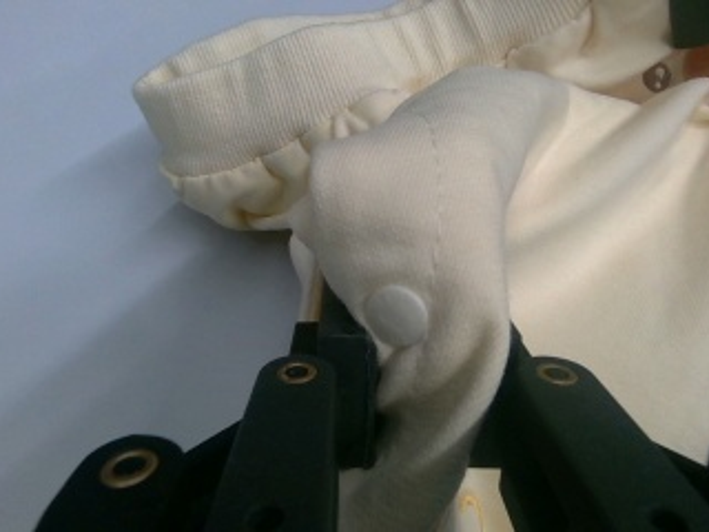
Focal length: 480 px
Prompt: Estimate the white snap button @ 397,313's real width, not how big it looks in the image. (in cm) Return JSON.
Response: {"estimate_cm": 1.0}

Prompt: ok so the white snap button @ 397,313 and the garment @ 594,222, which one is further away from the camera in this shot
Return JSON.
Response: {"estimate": "garment"}

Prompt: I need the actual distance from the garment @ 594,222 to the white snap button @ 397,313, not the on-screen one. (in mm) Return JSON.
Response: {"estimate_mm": 78}

